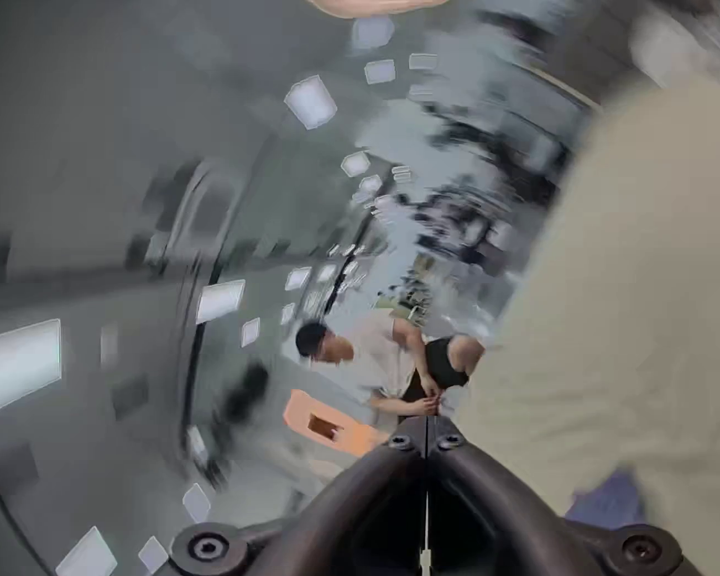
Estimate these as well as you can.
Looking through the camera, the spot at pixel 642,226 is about 16 inches away.
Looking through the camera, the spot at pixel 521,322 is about 35 inches away.
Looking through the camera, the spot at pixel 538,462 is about 20 inches away.
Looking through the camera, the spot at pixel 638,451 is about 10 inches away.
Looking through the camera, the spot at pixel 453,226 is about 166 inches away.
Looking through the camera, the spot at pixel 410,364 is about 60 inches away.
